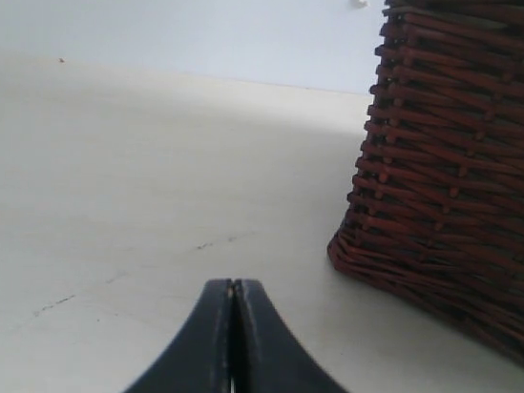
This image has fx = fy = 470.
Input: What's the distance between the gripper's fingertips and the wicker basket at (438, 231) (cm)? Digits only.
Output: 19.8
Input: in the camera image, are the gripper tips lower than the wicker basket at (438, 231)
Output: yes
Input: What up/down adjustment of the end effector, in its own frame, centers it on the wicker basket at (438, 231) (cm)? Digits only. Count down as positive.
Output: 4.9
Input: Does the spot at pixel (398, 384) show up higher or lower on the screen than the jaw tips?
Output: lower
